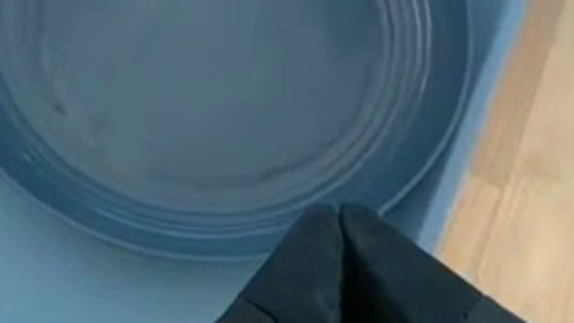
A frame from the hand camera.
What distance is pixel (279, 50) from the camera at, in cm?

34.2 cm

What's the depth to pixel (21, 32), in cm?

30.6 cm

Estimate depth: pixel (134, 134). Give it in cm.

31.0 cm

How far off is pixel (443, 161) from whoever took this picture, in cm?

34.0 cm

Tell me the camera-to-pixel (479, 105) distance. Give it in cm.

35.4 cm

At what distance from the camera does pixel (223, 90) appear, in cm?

32.9 cm

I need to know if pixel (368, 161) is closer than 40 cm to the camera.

yes

